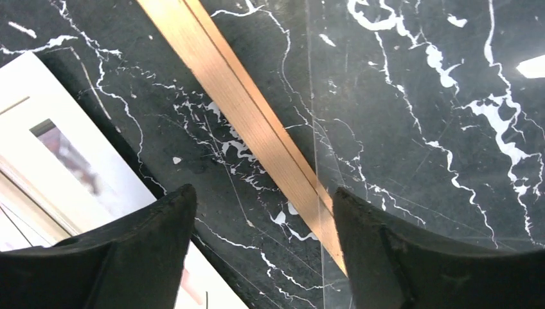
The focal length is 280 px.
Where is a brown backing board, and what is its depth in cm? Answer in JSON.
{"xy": [180, 18], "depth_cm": 11.1}
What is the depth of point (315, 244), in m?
0.190
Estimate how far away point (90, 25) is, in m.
0.125
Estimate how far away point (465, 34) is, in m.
0.145
